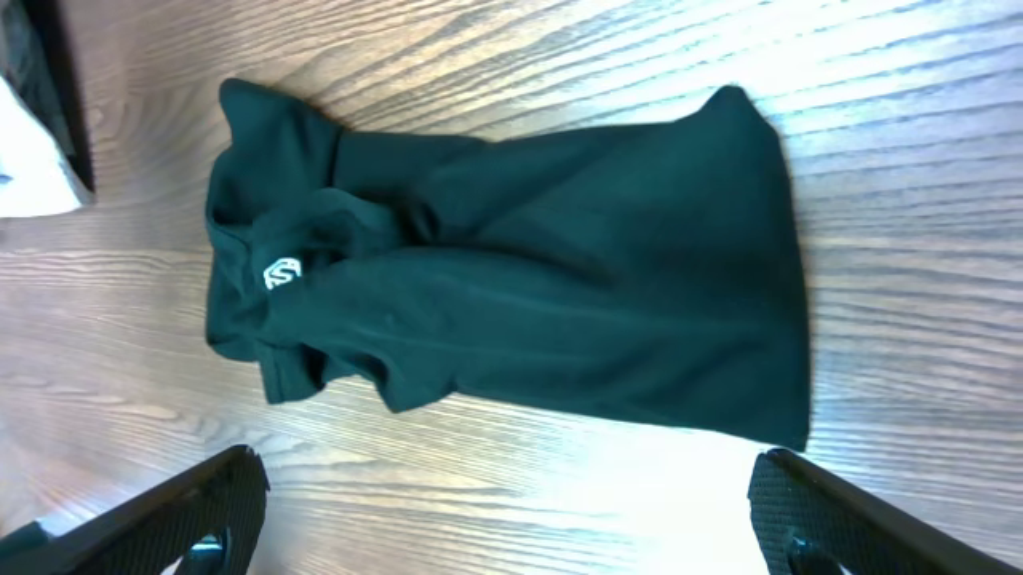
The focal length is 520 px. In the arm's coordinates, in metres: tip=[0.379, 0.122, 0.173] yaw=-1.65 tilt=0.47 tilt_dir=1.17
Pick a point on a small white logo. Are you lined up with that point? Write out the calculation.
Small white logo: at (282, 273)
Spot straight below the gripper: (666, 269)
Gap right in the image ≈ -0.192 m
Gap up in the image ≈ -0.012 m
Image right, in the arm's axes = (cos(yaw), sin(yaw)) = (cos(-1.65), sin(-1.65)) = (-0.079, -0.997)
Image up, in the arm's axes = (-sin(yaw), cos(yaw)) = (0.997, -0.079)
Move = gap right × image right + gap up × image up = -0.192 × (-0.079, -0.997) + (-0.012) × (0.997, -0.079) = (0.003, 0.192) m
Target = tip + move = (0.379, 0.122) + (0.003, 0.192) = (0.382, 0.314) m
Length of the move = √(0.003² + 0.192²) = 0.192 m
Lined up (within 0.02 m)? 0.192 ≥ 0.02, so no
